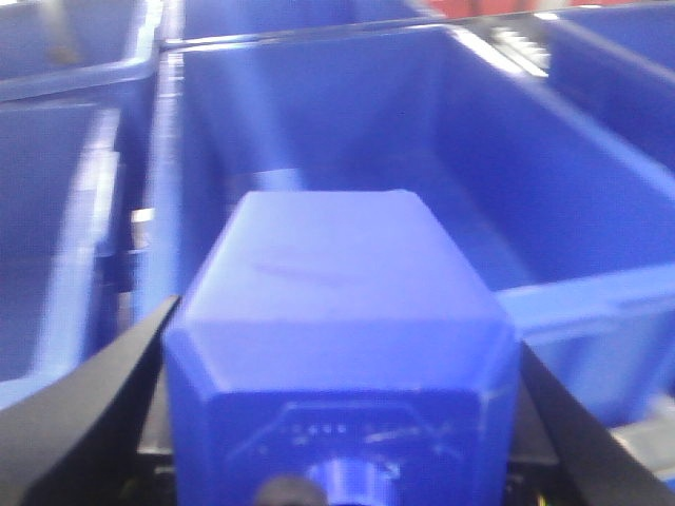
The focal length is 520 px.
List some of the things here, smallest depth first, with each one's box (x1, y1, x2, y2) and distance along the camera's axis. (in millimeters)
1. blue plastic bin: [163, 191, 520, 506], 69 mm
2. blue plastic bin: [138, 26, 675, 424], 433 mm
3. blue plastic bin: [0, 103, 120, 409], 546 mm
4. blue plastic bin: [547, 2, 675, 170], 560 mm

